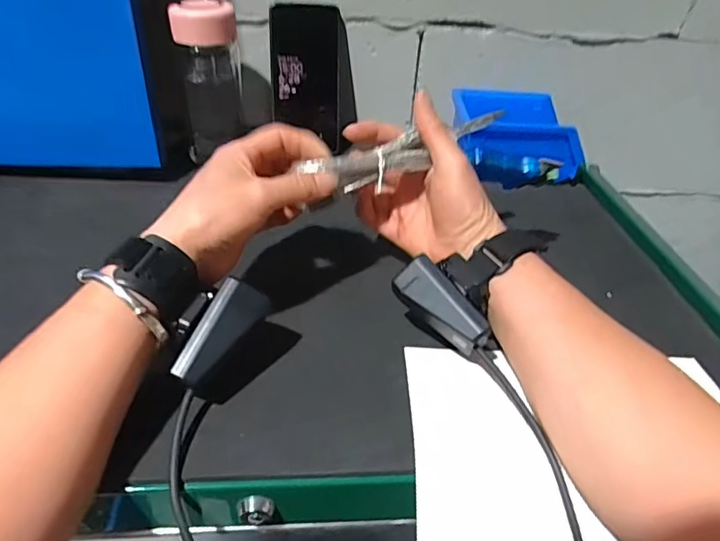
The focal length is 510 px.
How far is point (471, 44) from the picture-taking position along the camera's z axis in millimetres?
608

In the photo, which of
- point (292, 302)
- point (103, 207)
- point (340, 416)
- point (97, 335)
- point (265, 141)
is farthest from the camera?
point (103, 207)

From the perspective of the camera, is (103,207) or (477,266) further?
(103,207)

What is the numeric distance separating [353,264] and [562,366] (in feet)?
0.671

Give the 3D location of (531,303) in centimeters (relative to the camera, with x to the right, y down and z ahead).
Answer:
(10.7, 2.1, 31.8)

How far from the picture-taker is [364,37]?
0.597 metres

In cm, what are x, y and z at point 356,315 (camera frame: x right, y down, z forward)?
(-0.2, 3.4, 38.8)

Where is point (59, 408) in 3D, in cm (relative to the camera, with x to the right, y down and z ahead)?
(-14.1, 6.5, 23.9)

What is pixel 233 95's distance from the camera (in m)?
0.553

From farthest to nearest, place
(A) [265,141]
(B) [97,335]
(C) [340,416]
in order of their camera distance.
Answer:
(A) [265,141] > (C) [340,416] > (B) [97,335]

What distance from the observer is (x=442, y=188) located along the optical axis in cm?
36.4

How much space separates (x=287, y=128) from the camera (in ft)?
1.200

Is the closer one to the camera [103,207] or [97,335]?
[97,335]

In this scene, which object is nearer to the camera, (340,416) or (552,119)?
(340,416)

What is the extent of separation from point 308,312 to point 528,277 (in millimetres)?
163

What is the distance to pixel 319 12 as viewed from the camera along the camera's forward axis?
55.9 cm

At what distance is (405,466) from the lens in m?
0.289

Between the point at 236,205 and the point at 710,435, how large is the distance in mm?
279

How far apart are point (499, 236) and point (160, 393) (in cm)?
24.5

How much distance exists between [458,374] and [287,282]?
155mm

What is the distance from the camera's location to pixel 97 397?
0.828ft

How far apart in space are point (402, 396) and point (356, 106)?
42.8 cm

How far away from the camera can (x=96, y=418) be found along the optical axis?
25.1 centimetres
